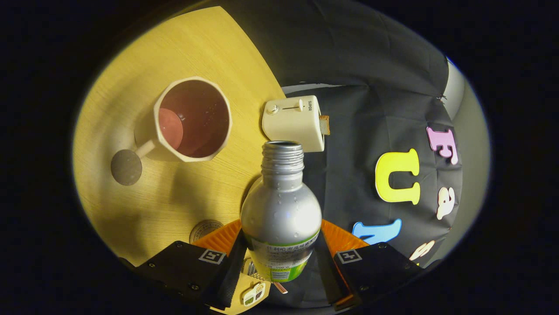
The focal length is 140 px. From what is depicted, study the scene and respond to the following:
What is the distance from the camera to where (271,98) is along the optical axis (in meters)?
0.461

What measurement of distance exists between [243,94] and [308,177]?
19.91 inches

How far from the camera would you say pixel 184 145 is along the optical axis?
0.148 m

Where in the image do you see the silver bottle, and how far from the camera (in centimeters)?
(281, 205), 8.8 centimeters

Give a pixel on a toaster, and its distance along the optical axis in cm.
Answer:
(293, 122), 34.6 cm

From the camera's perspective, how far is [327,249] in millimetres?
83

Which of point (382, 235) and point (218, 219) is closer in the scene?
point (218, 219)

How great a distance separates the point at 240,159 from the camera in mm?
307

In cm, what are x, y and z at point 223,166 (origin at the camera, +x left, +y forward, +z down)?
(11.4, 25.5, 0.6)

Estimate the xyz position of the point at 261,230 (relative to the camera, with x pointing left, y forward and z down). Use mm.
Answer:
(15, 86, 52)

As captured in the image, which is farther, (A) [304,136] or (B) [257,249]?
(A) [304,136]

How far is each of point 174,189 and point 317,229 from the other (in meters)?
0.188

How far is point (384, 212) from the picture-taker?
531 millimetres

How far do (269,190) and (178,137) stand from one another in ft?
0.505

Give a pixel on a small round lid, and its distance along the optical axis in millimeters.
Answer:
(205, 229), 191 millimeters

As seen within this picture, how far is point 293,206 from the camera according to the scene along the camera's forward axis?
89 millimetres

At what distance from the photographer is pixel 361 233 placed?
20.92 inches

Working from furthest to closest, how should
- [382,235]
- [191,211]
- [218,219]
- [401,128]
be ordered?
[401,128] → [382,235] → [218,219] → [191,211]

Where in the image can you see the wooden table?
(192, 48)

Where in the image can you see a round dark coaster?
(126, 167)

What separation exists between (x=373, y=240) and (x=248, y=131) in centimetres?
76.5

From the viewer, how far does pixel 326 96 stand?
794 mm

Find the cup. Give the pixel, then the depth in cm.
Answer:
(192,119), 14.3 cm
